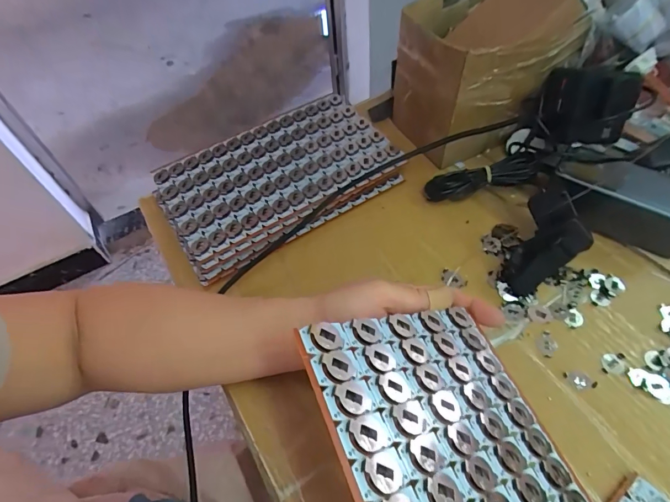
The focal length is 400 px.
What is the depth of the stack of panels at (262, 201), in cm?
46.2
